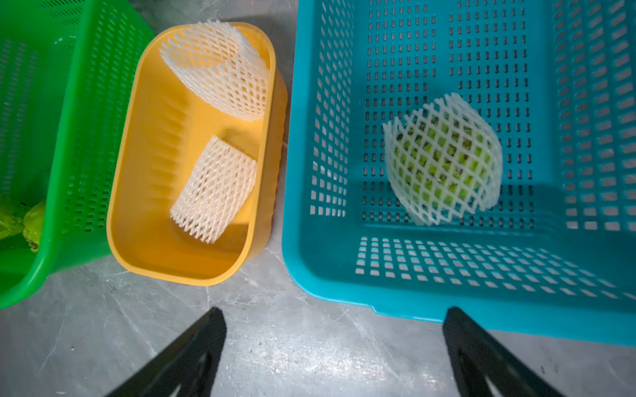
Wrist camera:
the yellow tray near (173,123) approach depth from the jaw tips: 223 mm
the blue basket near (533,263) approach depth from the jaw tips: 69 mm
the yellow tray left/right from fingers: 198 mm left
the blue basket lateral displacement from the fingertips: 156 mm right
the yellow tray vertical misalignment, end effector frame: 37 mm up
